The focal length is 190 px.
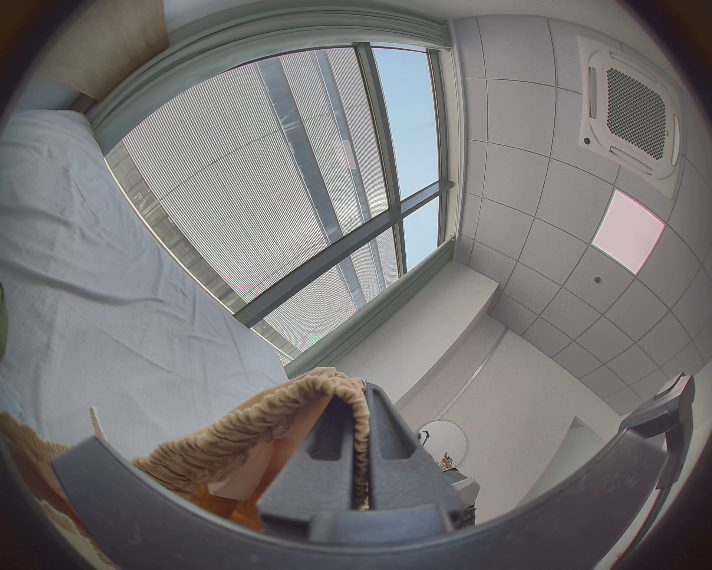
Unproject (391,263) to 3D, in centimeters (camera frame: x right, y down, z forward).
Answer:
(39.8, -24.5, 213.2)

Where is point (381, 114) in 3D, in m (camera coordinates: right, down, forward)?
(0.196, -1.292, 1.156)

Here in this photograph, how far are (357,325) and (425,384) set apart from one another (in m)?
1.277

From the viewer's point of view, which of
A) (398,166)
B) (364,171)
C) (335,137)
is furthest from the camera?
(398,166)

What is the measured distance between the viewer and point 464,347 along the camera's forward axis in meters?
2.552

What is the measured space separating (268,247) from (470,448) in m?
3.092

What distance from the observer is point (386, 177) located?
5.087ft

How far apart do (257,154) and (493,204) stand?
226.1cm

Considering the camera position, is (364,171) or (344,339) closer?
(364,171)

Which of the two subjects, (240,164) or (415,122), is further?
(415,122)

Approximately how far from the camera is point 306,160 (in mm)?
1099

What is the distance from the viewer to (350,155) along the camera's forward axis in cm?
126.7

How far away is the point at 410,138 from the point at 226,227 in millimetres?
1741

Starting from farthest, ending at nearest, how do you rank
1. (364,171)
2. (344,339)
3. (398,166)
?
(344,339), (398,166), (364,171)

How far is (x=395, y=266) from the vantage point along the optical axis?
221.6 centimetres

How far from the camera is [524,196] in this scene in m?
1.402

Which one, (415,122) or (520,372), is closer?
(415,122)

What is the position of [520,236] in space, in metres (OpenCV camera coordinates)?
(1.812, -0.537, 1.672)

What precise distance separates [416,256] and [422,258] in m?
0.152

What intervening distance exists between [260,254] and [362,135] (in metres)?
1.167

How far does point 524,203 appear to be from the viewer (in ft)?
4.727

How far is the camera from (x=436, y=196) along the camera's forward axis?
194.9cm

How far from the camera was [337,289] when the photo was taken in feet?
5.772
